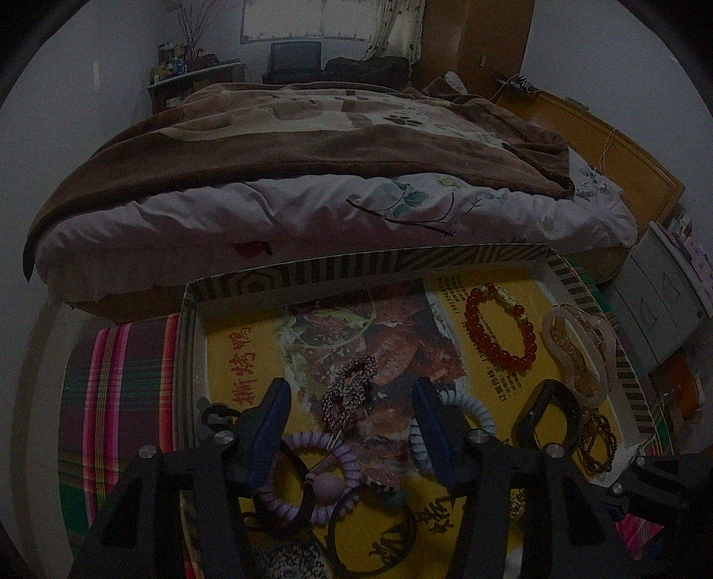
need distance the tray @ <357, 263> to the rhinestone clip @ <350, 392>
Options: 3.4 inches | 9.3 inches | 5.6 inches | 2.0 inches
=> 3.4 inches
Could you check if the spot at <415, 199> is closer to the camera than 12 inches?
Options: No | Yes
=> No
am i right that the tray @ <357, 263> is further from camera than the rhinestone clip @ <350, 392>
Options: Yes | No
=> Yes
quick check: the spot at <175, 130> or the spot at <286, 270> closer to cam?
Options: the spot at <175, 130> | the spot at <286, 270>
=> the spot at <286, 270>
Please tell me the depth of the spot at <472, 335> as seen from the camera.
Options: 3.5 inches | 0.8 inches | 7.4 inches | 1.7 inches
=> 7.4 inches
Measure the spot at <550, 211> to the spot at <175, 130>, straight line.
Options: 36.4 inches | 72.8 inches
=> 36.4 inches
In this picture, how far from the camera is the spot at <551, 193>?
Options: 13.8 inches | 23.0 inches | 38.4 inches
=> 23.0 inches
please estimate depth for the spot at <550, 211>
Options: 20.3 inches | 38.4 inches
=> 20.3 inches
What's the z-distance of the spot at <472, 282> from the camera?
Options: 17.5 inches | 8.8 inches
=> 8.8 inches
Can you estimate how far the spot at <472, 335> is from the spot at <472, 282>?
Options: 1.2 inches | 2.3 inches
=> 2.3 inches
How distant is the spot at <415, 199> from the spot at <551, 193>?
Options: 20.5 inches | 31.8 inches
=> 20.5 inches
